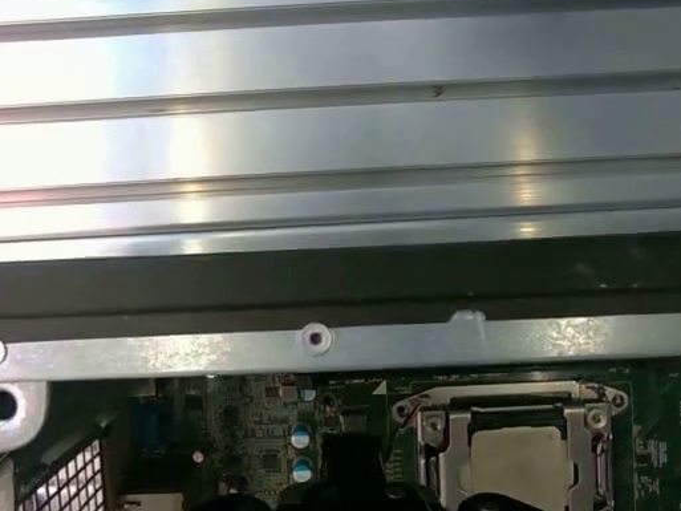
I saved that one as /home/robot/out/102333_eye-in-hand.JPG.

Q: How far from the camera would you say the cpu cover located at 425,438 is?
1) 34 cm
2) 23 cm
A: 2
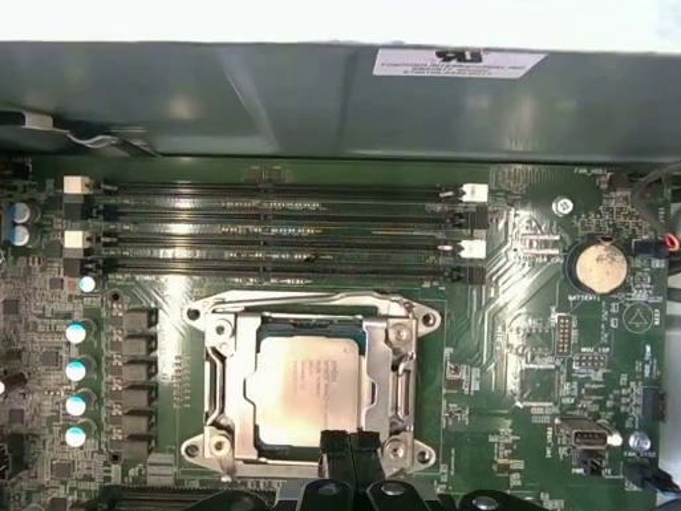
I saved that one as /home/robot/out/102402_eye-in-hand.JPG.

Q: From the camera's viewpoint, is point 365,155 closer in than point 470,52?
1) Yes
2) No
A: 2
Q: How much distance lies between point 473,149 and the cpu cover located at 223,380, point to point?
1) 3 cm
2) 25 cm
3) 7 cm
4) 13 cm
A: 4
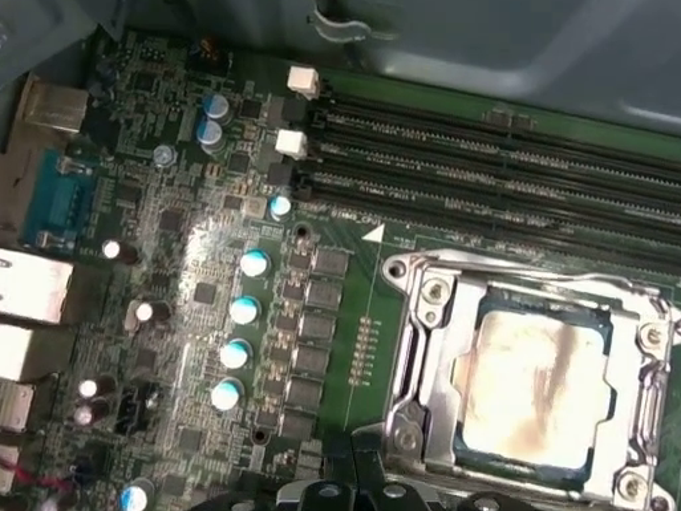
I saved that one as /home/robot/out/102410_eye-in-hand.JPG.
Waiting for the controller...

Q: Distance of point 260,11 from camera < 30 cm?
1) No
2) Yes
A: 2
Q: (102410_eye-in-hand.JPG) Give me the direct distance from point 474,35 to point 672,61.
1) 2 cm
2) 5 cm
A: 2
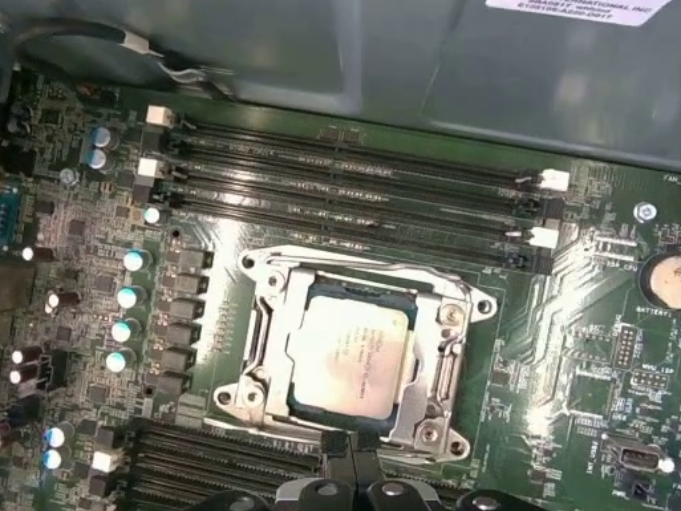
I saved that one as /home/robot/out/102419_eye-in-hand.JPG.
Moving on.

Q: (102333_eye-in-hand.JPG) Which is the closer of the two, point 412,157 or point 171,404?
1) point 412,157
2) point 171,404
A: 2
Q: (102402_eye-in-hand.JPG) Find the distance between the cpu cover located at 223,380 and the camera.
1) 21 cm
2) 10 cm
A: 1
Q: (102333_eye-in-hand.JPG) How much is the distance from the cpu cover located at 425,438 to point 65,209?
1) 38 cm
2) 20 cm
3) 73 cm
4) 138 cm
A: 2
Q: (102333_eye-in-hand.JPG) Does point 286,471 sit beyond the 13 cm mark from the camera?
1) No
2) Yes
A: 2
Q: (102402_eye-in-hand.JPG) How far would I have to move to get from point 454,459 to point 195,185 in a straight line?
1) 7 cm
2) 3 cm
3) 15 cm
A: 3
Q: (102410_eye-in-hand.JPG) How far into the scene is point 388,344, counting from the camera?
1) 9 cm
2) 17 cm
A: 2
